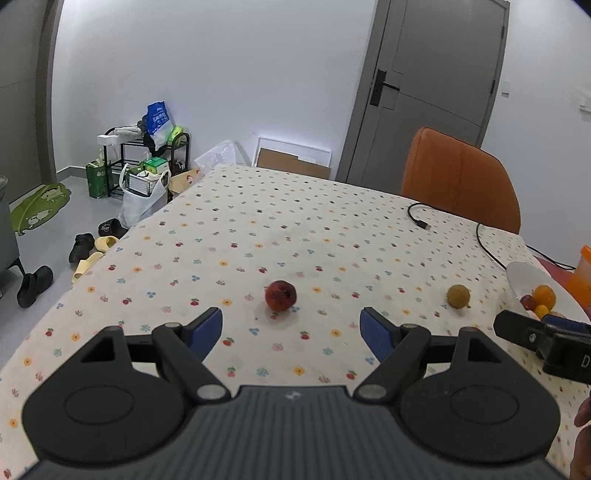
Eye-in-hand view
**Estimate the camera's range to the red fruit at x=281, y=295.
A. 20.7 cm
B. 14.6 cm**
A

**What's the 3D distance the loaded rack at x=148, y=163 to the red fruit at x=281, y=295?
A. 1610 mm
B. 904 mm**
A

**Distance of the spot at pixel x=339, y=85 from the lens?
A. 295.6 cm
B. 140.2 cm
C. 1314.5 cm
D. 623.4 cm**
B

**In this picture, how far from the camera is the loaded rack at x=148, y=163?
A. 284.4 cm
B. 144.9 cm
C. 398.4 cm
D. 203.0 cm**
B

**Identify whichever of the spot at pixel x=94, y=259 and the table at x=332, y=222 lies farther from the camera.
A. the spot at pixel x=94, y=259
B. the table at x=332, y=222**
A

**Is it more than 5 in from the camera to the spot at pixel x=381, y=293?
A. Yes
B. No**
A

